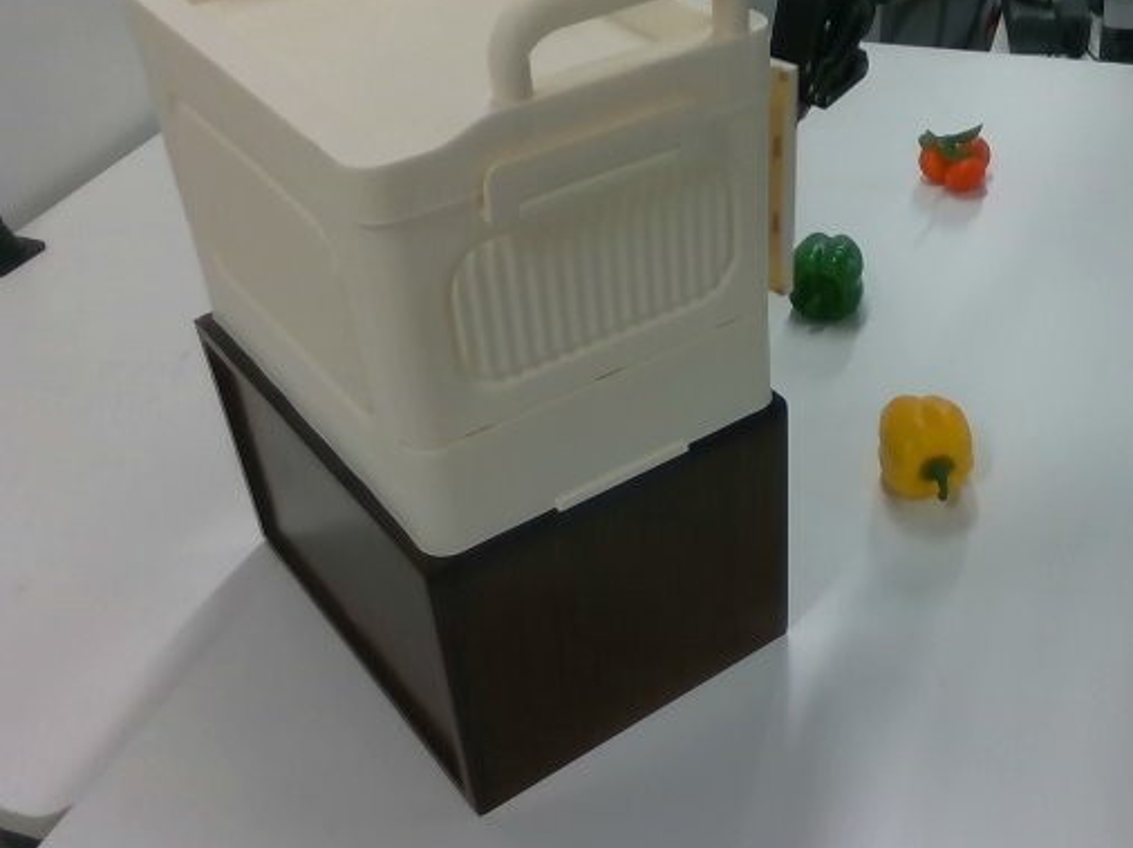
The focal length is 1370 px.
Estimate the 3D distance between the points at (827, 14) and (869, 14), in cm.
6.0
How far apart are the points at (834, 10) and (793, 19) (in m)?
0.031
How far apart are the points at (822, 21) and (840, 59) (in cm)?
3.5
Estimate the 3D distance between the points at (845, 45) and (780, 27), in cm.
5.9
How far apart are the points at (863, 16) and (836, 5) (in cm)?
4.6
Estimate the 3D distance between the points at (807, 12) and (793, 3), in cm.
1.1
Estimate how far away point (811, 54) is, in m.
0.875
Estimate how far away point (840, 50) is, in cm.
90.6
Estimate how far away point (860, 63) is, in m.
0.946
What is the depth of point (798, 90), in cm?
89.4
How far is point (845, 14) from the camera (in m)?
0.882
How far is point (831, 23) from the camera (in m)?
0.881
